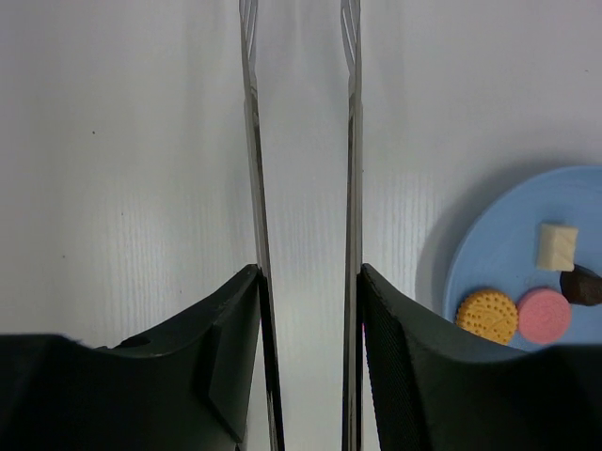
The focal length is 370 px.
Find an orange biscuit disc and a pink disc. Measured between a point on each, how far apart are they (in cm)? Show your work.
Orange biscuit disc: at (487, 314), depth ≈ 27.5 cm
Pink disc: at (544, 310), depth ≈ 28.3 cm
Difference across the image ≈ 4.9 cm
Depth difference = 28.3 − 27.5 = 0.8 cm
Total distance = √(difference across the image² + depth difference²) = √(4.9² + 0.8²) = 5.0 cm
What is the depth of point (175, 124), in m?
0.259
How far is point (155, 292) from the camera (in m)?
0.273
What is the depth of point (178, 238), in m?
0.269
